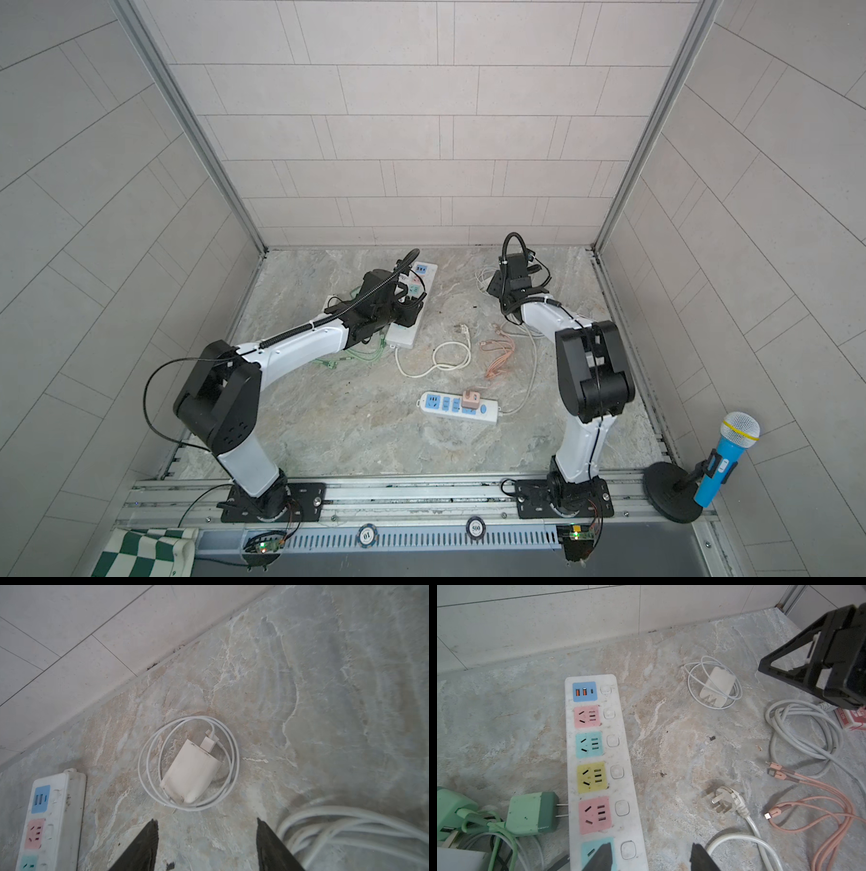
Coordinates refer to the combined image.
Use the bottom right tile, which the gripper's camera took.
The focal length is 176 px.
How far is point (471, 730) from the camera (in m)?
0.253
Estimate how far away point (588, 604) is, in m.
0.321
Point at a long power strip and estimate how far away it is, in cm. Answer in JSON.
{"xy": [626, 752], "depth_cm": 23.5}
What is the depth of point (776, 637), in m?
0.437
